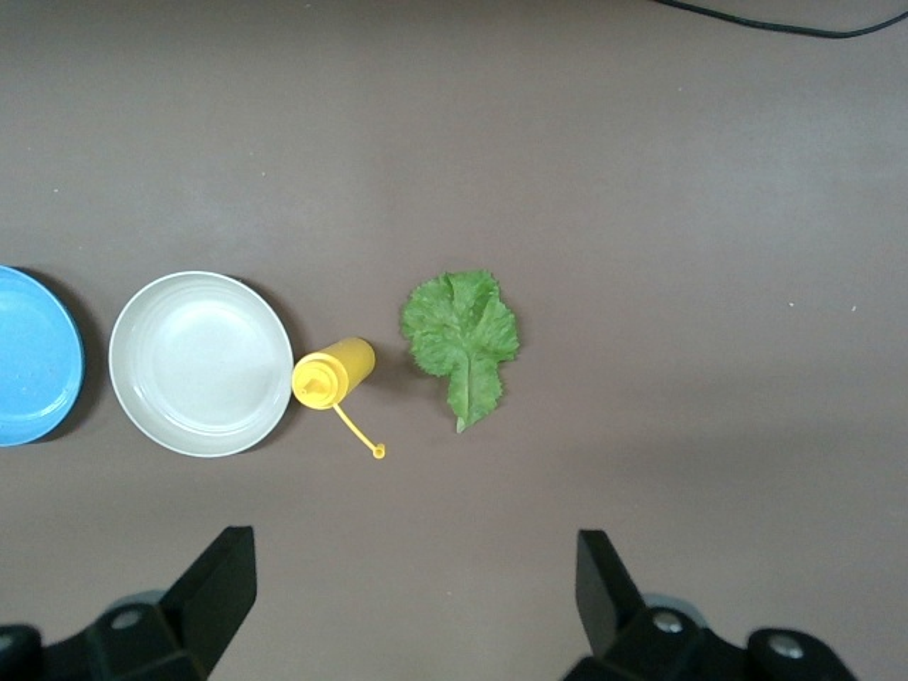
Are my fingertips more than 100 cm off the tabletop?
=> no
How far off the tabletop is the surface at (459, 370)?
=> Its height is 2.3 cm.
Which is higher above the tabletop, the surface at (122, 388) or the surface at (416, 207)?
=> The surface at (122, 388) is higher.
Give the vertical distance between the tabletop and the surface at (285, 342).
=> Its height is 2.0 cm.
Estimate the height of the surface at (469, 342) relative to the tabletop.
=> It's 2.0 cm up.
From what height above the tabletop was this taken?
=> The camera is at 58.3 cm.
